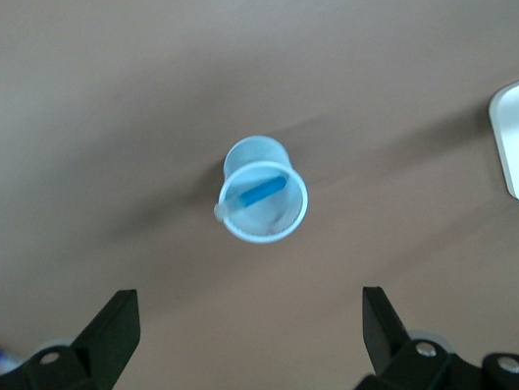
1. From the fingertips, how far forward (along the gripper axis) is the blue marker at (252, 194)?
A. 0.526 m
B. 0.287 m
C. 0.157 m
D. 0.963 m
B
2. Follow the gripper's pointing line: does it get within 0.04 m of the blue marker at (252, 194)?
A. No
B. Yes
B
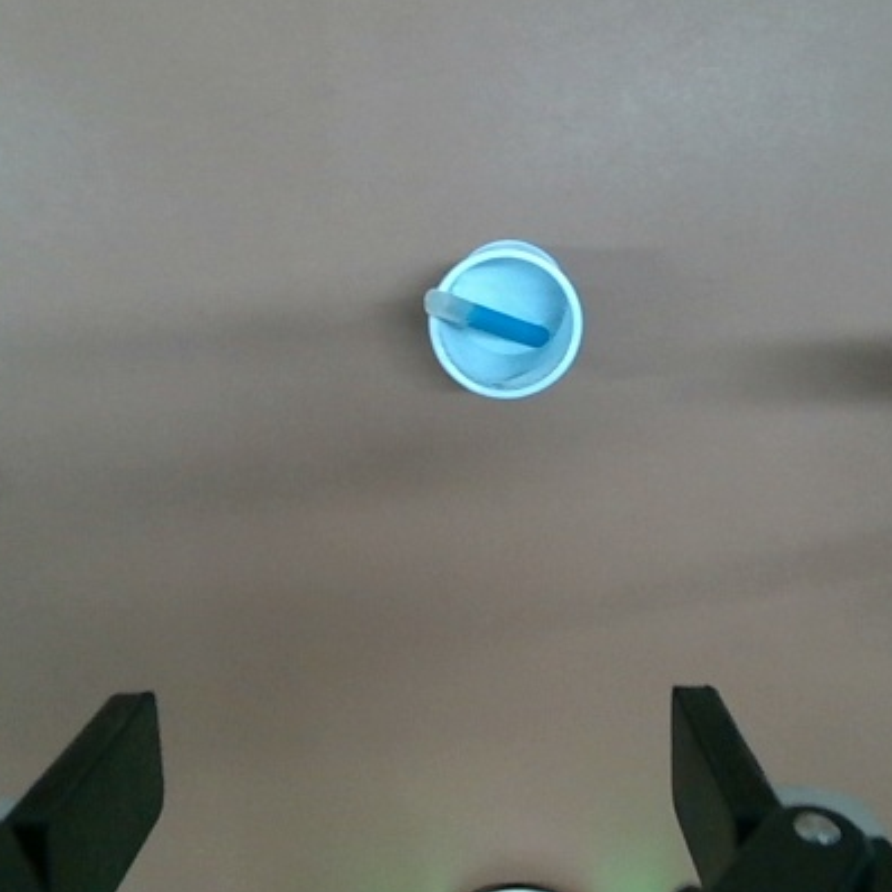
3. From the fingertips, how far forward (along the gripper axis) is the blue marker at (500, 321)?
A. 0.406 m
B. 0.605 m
A
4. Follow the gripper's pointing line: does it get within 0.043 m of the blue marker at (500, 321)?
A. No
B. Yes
A
